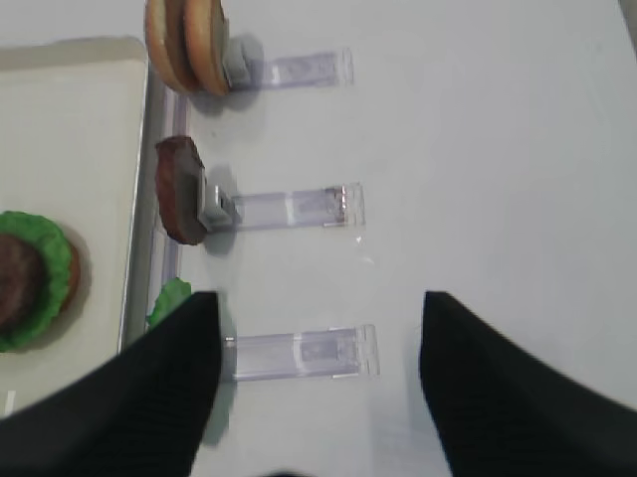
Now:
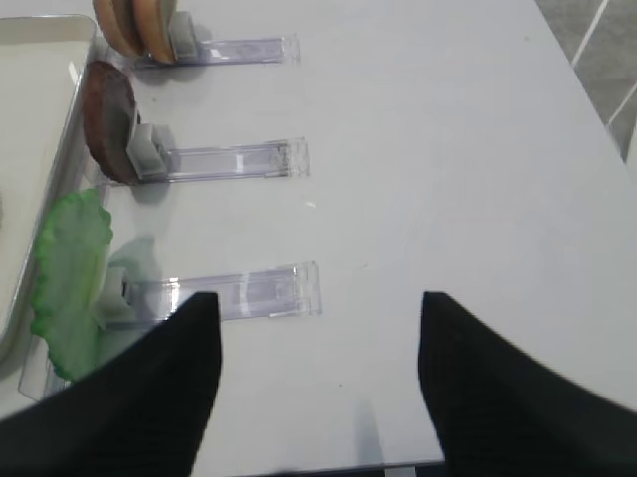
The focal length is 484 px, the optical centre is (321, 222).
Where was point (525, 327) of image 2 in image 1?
hidden
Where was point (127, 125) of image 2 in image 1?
[196, 187]
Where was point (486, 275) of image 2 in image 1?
[535, 339]
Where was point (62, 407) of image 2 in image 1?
on the gripper
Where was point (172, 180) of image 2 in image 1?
[237, 230]
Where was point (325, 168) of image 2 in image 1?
[382, 216]
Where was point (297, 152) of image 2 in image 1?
[353, 198]
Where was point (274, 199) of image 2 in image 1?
[333, 251]
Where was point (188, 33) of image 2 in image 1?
[241, 59]
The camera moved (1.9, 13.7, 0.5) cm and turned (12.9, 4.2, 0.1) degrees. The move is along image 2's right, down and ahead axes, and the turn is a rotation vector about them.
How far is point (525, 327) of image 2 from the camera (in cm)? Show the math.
In image 1: hidden, so can't triangulate
Depth by eye ≈ 33.8 cm
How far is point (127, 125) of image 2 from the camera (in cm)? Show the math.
In image 1: (196, 187)
Lens distortion: small
With the camera's turn undone = (196, 187) rotated by (-12.9, -4.2, -0.1) degrees = (156, 297)
Disparity in y = 297 − 125 = 172 px
Pixels from centre = 297 − 222 = 75 px
Depth = (focal length × move down − pixels from centre × move ahead) / disparity = (484 × 13.7 − 75 × 0.5) / 172 = (6630.8 − 37.5) / 172 = 6593.3 / 172 = 38.3 cm
